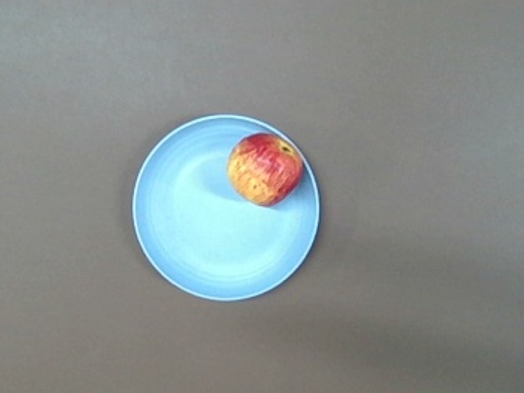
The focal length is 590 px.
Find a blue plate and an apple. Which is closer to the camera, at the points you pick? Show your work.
Blue plate: at (196, 241), depth ≈ 65.0 cm
Apple: at (265, 169), depth ≈ 56.2 cm
Compare the depths: 56.2 < 65.0
Closer to the camera: apple
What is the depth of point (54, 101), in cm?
64.9
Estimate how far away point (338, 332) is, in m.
0.661
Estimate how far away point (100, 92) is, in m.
0.643
